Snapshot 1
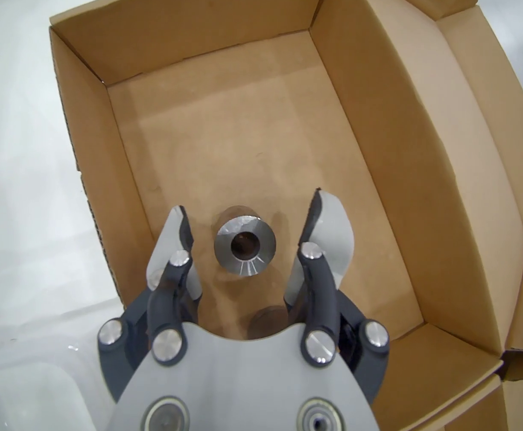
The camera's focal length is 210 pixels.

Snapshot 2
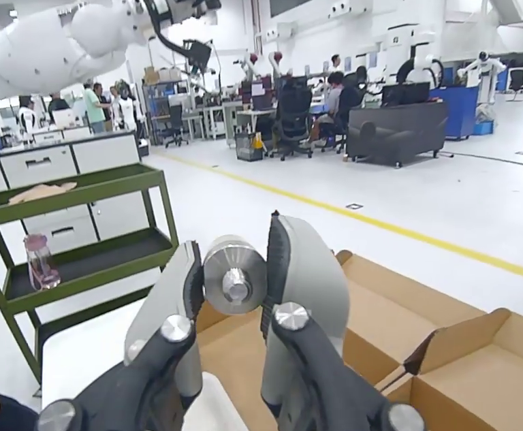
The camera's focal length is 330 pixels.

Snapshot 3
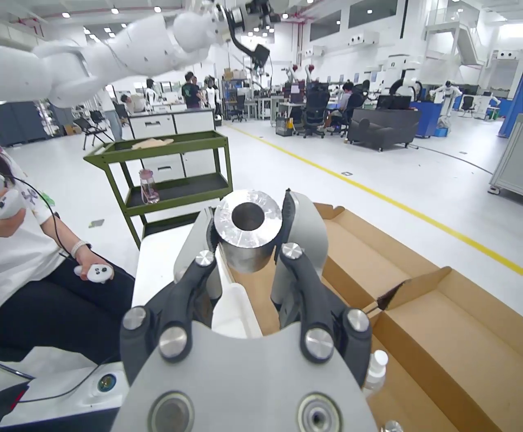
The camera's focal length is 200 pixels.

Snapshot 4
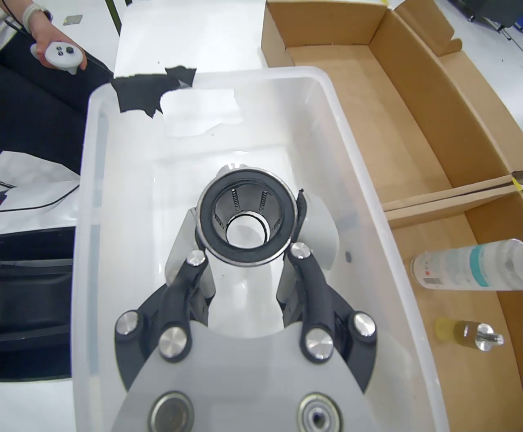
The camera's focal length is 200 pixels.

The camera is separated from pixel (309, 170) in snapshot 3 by 98.4 inches.
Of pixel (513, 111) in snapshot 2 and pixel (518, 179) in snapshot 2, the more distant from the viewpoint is pixel (513, 111) in snapshot 2.
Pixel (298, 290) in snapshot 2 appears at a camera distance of 4.0 inches.
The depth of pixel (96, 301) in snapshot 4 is 4.5 inches.
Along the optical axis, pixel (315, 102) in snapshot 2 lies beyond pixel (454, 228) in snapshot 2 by 102.6 inches.
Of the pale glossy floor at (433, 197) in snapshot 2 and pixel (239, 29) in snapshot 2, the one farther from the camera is pixel (239, 29) in snapshot 2.
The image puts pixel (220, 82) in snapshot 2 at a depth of 234.1 inches.
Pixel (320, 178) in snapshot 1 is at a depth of 7.1 inches.
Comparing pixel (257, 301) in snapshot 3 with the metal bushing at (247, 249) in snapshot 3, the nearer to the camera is the metal bushing at (247, 249) in snapshot 3.
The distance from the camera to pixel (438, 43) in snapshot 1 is 7.5 inches.
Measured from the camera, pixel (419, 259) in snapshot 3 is 17.9 inches away.
